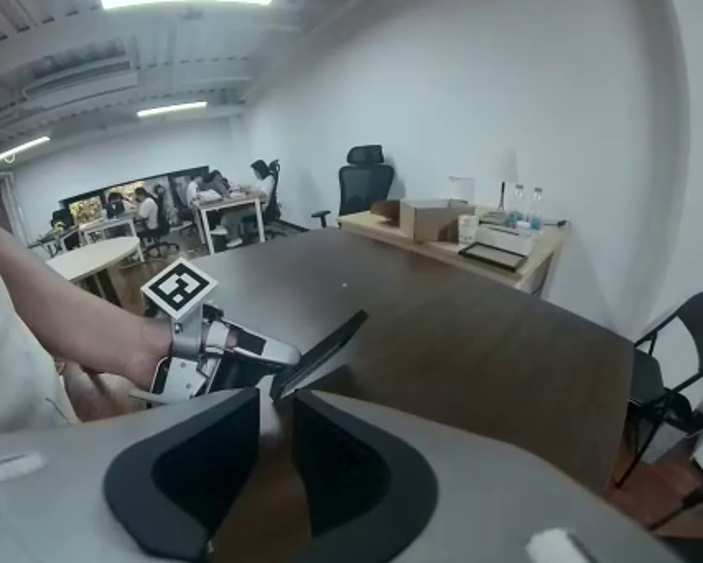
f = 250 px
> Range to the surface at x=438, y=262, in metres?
0.8 m
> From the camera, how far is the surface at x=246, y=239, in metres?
2.8 m
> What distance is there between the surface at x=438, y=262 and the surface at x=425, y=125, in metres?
1.3 m
